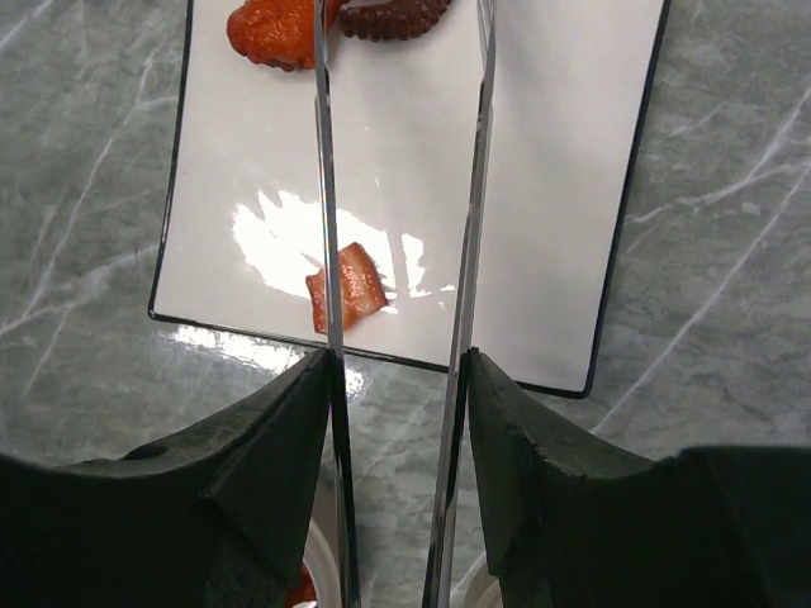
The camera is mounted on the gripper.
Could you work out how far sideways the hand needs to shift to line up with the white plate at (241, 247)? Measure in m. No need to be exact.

0.08 m left

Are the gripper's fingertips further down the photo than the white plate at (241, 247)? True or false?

true

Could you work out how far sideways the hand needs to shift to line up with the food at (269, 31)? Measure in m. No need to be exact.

0.06 m left

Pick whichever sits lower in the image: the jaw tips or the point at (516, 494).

the point at (516, 494)

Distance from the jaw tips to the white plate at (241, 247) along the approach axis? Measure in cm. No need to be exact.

9 cm

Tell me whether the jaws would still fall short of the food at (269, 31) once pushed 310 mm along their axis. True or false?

false

